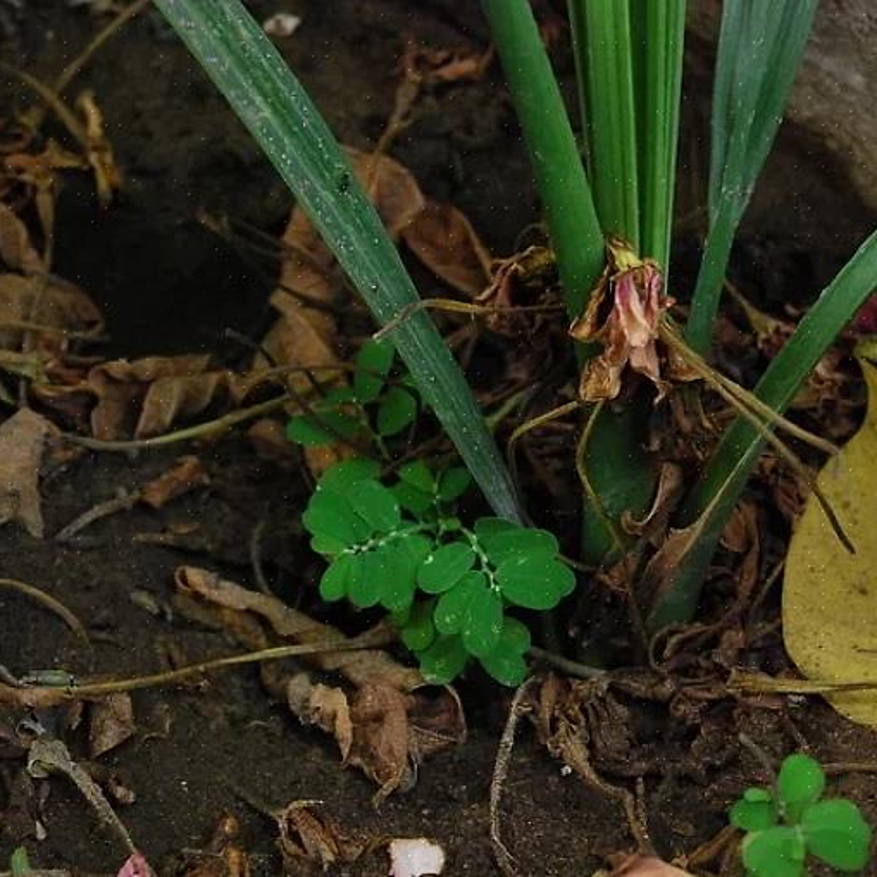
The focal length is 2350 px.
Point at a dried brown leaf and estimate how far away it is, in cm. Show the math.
Position in the image: (154, 393)
Opposite edges: (93, 409), (236, 378)
Apparent size = √((236 - 93)² + (409 - 378)²) = 146 px
Real size ≈ 3.3 cm
Depth = focal length · real size / apparent size = 2350 · 3.3 / 146 = 53.1 cm
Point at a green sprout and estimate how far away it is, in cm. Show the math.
Position in the image: (422, 536)
Opposite edges: (323, 398), (522, 677)
Apparent size = √((522 - 323)² + (677 - 398)²) = 343 px
Real size ≈ 6.9 cm
Depth = focal length · real size / apparent size = 2350 · 6.9 / 343 = 47.3 cm
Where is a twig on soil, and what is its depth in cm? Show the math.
Position in the image: (236, 660)
Opposite edges: (64, 691), (391, 633)
Apparent size = √((391 - 64)² + (691 - 633)²) = 332 px
Real size ≈ 6.9 cm
Depth = focal length · real size / apparent size = 2350 · 6.9 / 332 = 48.8 cm
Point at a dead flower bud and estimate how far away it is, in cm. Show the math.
Position in the image: (622, 324)
Opposite edges: (610, 398), (634, 254)
Apparent size = √((634 - 610)² + (398 - 254)²) = 146 px
Real size ≈ 2.6 cm
Depth = focal length · real size / apparent size = 2350 · 2.6 / 146 = 41.8 cm
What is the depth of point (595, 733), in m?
0.475
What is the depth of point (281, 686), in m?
0.488
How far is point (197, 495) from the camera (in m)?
0.520
